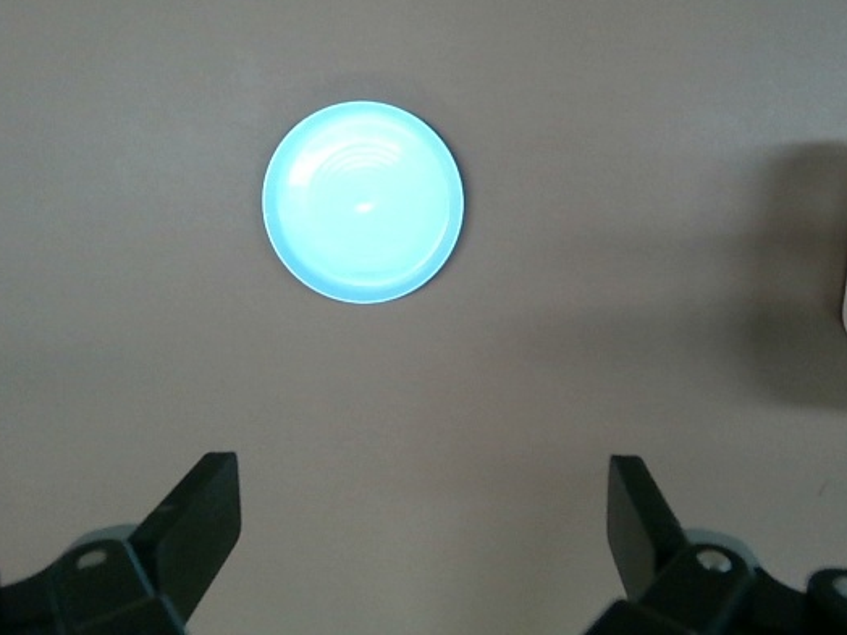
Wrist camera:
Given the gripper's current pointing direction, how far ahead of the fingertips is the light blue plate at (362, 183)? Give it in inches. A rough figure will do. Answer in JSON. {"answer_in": 17}
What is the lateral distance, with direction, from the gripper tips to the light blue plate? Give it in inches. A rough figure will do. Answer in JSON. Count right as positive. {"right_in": -3}
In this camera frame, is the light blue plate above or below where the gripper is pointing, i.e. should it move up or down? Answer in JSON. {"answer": "up"}
